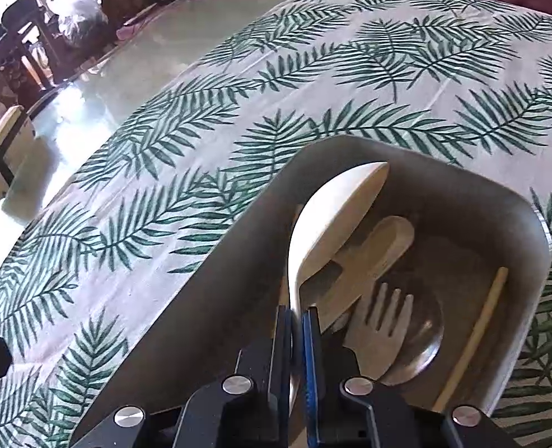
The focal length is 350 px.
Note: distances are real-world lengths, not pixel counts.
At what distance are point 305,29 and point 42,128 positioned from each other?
0.471 meters

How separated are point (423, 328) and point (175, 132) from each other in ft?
0.881

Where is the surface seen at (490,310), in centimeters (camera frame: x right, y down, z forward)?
(10.0, 4.0, 13.5)

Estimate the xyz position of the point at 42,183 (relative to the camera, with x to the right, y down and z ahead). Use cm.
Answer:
(-29.6, -5.2, 36.1)

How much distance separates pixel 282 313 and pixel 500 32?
38.2 cm

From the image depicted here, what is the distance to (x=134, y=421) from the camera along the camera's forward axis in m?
0.064

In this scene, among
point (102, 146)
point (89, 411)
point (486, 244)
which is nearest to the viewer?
point (89, 411)

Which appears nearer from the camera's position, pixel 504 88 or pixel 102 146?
pixel 504 88

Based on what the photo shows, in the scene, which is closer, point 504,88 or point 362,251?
point 362,251

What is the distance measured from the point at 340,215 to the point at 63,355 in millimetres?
213

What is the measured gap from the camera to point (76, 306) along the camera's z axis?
0.221 meters

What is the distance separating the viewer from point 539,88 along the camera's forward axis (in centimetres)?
21.4

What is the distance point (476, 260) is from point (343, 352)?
102 millimetres

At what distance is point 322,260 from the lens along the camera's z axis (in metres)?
0.124

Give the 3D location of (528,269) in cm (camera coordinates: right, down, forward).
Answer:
(10.7, 1.9, 11.7)

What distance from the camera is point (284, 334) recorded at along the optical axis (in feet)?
0.342

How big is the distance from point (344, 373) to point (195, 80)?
37.1cm

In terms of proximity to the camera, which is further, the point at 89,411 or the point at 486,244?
the point at 486,244

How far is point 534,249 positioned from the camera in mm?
108

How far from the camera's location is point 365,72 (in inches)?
11.08

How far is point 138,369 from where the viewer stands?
0.411ft

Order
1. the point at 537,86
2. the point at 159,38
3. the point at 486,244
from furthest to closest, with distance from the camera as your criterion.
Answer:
the point at 159,38, the point at 537,86, the point at 486,244

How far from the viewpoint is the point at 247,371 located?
88 millimetres
